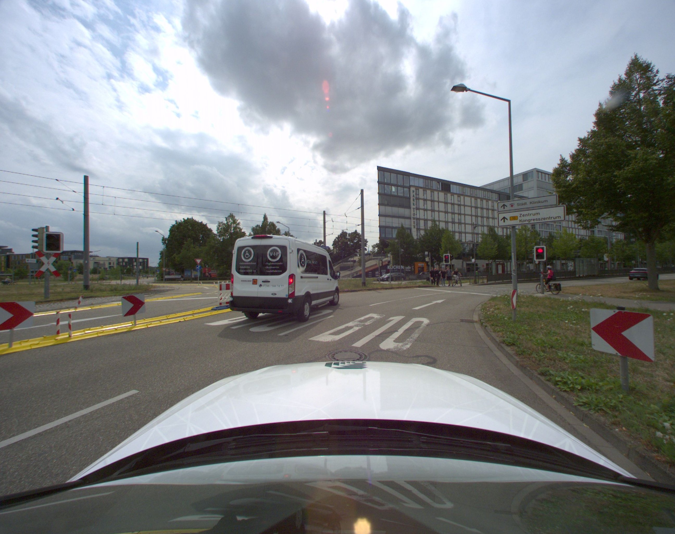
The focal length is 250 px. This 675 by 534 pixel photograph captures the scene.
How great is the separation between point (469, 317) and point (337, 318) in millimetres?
4467

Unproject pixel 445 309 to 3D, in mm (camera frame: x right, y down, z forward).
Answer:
(4223, 1759, 10360)

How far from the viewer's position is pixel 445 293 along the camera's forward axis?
55.1 ft

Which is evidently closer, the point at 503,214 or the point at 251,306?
the point at 251,306

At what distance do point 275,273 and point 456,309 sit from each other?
24.8 feet

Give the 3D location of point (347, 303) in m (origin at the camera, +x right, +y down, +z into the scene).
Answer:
(0.23, 1.80, 12.21)

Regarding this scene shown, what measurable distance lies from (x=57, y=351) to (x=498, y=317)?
414 inches

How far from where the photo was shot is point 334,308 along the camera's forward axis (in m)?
10.9

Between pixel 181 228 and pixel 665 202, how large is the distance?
75631 millimetres

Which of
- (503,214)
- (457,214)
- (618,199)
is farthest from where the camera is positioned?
(457,214)

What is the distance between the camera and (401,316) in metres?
8.68

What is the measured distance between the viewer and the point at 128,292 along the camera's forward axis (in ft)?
62.7

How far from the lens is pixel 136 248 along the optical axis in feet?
75.6

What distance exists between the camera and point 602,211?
15694 millimetres

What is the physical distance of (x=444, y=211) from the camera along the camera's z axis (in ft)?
251

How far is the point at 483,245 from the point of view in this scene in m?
47.0

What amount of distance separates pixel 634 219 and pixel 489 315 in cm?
1762

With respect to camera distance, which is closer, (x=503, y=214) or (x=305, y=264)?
(x=305, y=264)

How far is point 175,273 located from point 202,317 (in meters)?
68.6

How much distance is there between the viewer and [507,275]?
28.9 m

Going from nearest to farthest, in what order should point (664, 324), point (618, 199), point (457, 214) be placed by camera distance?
point (664, 324), point (618, 199), point (457, 214)

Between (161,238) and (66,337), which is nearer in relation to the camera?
(66,337)

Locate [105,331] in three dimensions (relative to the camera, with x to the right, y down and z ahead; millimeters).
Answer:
(-6010, 1643, 6412)
